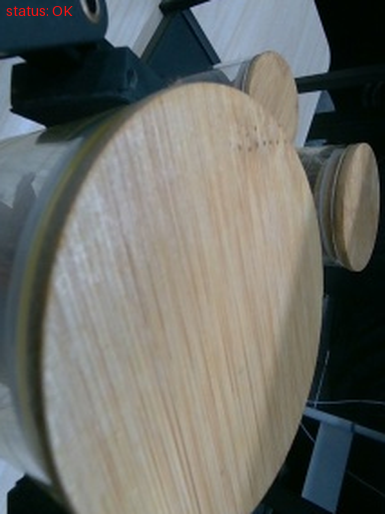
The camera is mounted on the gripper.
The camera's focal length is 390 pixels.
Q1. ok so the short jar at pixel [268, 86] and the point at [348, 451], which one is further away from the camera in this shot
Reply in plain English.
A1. Seen from the camera, of the short jar at pixel [268, 86] and the point at [348, 451] the further one is the point at [348, 451].

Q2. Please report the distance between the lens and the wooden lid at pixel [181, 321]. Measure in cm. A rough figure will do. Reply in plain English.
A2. The camera sees the wooden lid at pixel [181, 321] at a depth of 6 cm.

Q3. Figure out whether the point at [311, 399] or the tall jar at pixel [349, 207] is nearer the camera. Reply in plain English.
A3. Of the point at [311, 399] and the tall jar at pixel [349, 207], the one nearer the lens is the tall jar at pixel [349, 207].

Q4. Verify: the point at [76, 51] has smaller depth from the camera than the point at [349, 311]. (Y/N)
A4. Y

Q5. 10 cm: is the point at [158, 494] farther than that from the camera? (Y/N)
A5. N

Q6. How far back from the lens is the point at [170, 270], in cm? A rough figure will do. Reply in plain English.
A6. The point at [170, 270] lies at roughly 6 cm from the camera.

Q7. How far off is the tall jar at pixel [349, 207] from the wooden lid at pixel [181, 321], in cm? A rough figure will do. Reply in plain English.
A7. The vector from the wooden lid at pixel [181, 321] to the tall jar at pixel [349, 207] has a length of 15 cm.

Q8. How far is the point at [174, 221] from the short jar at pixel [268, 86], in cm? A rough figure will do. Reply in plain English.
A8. The actual distance between the point at [174, 221] and the short jar at pixel [268, 86] is close to 22 cm.

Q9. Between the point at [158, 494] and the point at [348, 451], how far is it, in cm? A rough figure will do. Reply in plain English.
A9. The point at [348, 451] and the point at [158, 494] are 191 cm apart.

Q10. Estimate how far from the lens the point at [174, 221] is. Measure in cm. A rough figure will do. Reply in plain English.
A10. Looking through the camera, the point at [174, 221] is about 6 cm away.

